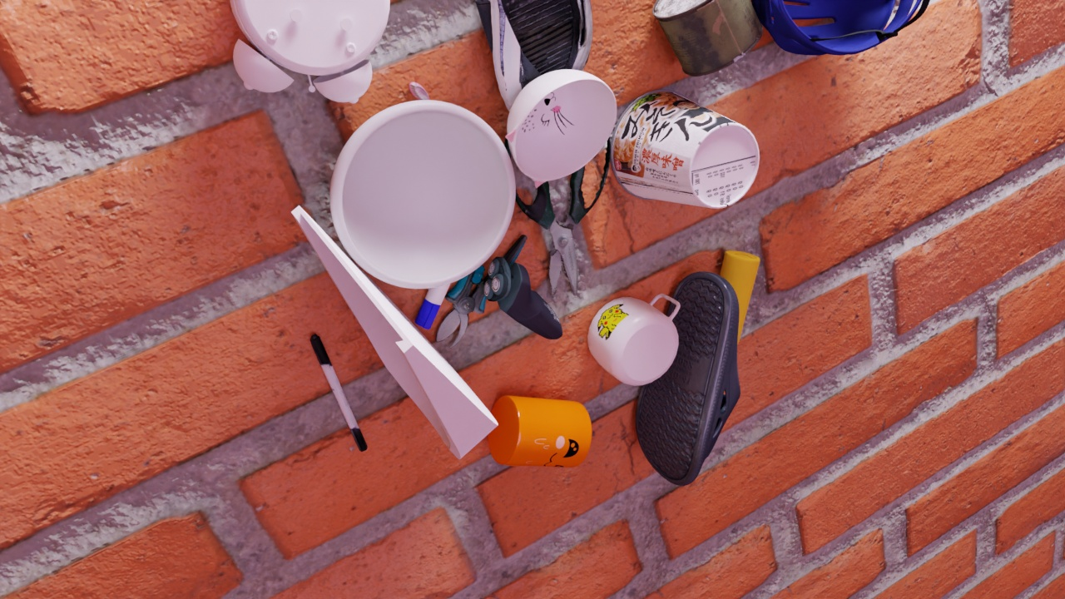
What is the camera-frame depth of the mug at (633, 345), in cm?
90.1
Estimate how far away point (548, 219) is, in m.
0.831
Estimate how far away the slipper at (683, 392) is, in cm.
95.2
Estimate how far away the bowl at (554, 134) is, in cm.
74.5
